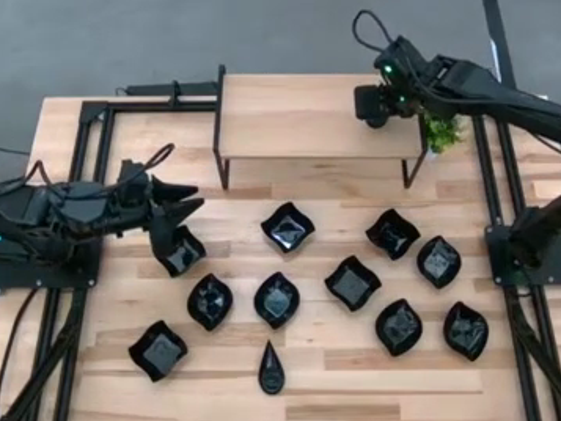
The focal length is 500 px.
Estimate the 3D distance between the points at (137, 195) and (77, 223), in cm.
9.6
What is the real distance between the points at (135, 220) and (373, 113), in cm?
44.9
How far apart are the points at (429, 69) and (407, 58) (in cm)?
3.8
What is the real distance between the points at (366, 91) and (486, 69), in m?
0.217
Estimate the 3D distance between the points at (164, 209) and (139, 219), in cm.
4.4
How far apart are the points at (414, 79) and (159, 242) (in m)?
0.467
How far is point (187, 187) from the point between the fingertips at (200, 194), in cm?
2.4
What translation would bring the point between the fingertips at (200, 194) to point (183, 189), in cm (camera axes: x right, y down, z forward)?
-2.9, -0.8, -0.2
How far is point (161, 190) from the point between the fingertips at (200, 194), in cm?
6.5
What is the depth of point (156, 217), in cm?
75.6
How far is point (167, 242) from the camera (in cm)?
74.9
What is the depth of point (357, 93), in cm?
89.9
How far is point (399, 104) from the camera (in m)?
0.885
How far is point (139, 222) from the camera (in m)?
0.788
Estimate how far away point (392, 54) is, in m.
0.785
